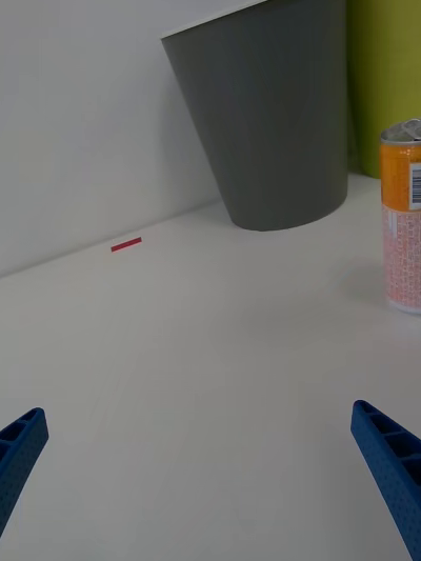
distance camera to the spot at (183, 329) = 37.3 cm.
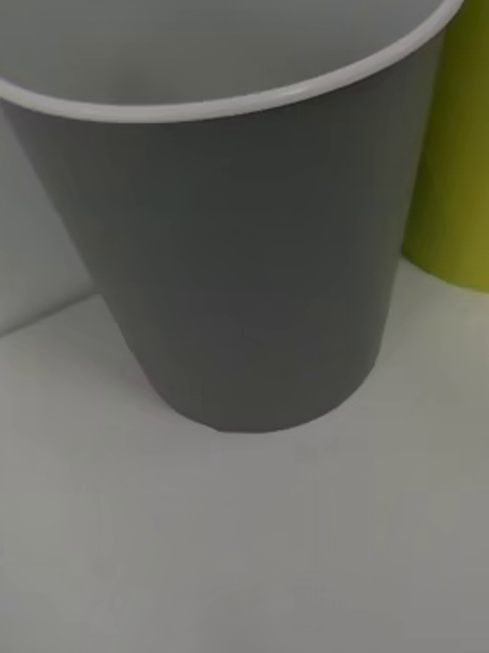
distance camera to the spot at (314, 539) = 35.9 cm.
